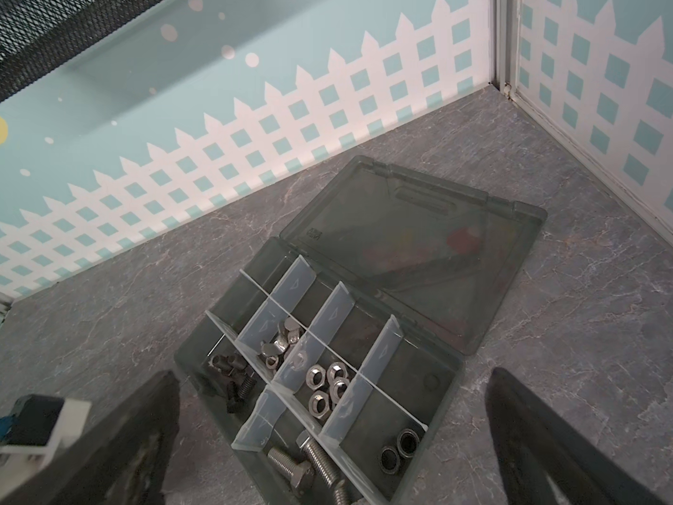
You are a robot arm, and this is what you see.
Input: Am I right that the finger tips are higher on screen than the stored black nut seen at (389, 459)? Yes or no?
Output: Yes.
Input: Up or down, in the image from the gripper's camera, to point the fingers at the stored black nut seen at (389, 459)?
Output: Down.
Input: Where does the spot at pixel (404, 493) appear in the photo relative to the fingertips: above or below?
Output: The spot at pixel (404, 493) appears below the fingertips in the photo.
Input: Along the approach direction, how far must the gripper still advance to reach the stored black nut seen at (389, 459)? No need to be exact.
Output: 4 in or so.
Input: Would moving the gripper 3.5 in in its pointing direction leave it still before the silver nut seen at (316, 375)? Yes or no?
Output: Yes
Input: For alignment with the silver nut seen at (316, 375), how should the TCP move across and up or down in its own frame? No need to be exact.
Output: Move 1 in to the left and 10 in down.
